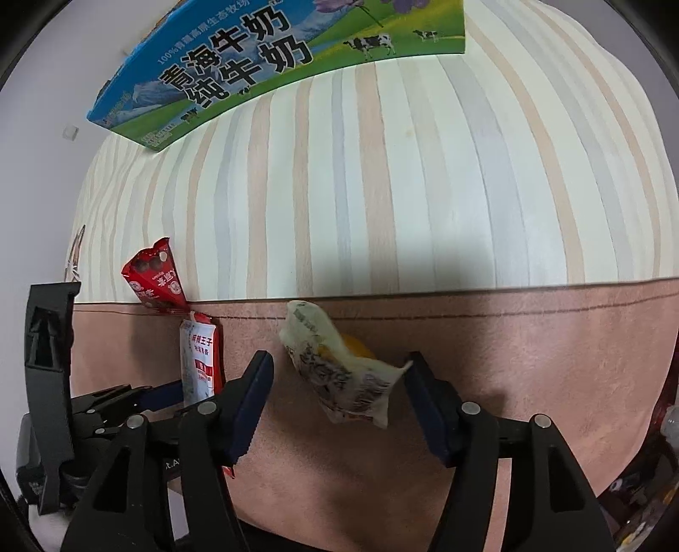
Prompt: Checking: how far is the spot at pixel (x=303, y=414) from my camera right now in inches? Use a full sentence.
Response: From the viewpoint of this photo, the spot at pixel (x=303, y=414) is 5.9 inches away.

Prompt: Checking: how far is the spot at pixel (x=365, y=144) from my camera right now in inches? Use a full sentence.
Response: From the viewpoint of this photo, the spot at pixel (x=365, y=144) is 5.3 inches away.

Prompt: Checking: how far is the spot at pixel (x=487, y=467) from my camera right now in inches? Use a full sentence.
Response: From the viewpoint of this photo, the spot at pixel (x=487, y=467) is 1.8 inches away.

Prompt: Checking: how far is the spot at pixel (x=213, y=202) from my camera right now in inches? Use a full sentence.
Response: From the viewpoint of this photo, the spot at pixel (x=213, y=202) is 7.1 inches away.

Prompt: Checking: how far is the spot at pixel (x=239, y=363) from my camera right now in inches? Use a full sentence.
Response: From the viewpoint of this photo, the spot at pixel (x=239, y=363) is 6.5 inches away.

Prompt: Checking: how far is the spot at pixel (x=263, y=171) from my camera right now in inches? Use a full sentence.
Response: From the viewpoint of this photo, the spot at pixel (x=263, y=171) is 6.5 inches away.

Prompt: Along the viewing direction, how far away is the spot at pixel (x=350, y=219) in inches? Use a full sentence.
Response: Looking through the camera, the spot at pixel (x=350, y=219) is about 5.4 inches away.

